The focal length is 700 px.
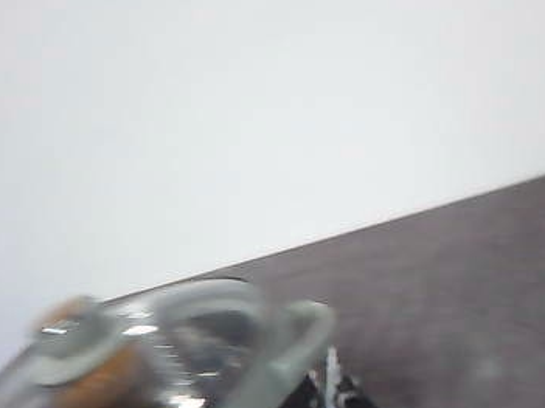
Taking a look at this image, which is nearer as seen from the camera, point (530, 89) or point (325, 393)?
point (325, 393)

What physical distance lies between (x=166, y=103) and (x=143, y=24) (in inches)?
3.81

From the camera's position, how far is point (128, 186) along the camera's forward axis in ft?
3.238

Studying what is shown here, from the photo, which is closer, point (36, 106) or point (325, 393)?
point (325, 393)

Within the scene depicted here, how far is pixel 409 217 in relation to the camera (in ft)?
2.781

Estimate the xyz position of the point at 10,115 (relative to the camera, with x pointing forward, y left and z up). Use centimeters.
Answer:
(99.3, 35.2, 11.8)

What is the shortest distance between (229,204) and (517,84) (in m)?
0.401

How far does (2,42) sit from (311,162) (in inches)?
16.69

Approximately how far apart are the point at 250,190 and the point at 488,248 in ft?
1.145

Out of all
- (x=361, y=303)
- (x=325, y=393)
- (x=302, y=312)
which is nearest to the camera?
(x=325, y=393)

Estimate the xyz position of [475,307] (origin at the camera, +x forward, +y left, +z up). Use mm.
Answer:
(591, -176, -90)

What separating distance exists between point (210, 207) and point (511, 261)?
0.448 metres

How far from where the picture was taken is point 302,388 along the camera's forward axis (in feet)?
0.389

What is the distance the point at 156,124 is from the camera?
92.4cm

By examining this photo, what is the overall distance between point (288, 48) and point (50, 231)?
48.1 centimetres

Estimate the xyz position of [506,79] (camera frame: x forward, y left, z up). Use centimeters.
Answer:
(73.2, -24.7, 13.1)

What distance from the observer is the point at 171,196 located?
0.970 m

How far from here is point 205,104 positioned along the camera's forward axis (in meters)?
0.885

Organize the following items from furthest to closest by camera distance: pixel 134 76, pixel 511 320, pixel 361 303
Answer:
pixel 134 76 → pixel 361 303 → pixel 511 320

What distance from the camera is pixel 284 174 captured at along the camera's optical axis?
89.2 cm

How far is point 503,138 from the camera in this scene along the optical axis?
76.2 cm

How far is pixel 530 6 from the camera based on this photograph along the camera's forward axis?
2.269 feet

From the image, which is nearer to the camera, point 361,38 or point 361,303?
point 361,303
